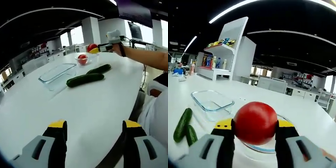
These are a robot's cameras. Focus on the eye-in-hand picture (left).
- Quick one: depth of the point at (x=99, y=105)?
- ~198 millimetres.
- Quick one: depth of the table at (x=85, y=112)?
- ~189 millimetres.
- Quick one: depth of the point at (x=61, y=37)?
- ~5851 millimetres.
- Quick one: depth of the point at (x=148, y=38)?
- ~2101 millimetres.
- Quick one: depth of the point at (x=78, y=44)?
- ~5341 millimetres.
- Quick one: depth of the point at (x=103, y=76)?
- ~303 millimetres.
